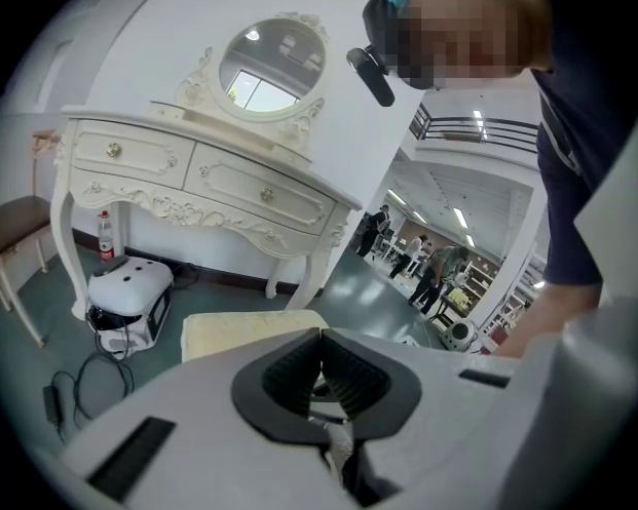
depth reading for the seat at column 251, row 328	0.286 m
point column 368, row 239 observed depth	3.896 m
